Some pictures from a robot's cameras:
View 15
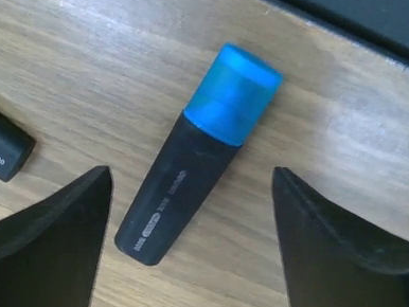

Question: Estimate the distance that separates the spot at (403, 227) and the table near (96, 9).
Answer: 16.0 centimetres

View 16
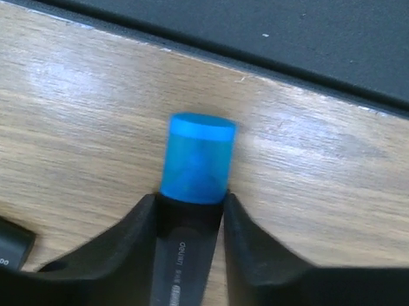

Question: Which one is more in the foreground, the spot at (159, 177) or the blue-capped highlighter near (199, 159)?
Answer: The blue-capped highlighter near (199, 159)

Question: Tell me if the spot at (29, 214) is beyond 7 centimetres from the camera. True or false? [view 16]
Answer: True

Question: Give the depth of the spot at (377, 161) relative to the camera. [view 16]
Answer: 14.4 centimetres

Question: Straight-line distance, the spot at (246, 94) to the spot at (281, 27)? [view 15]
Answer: 3.1 centimetres

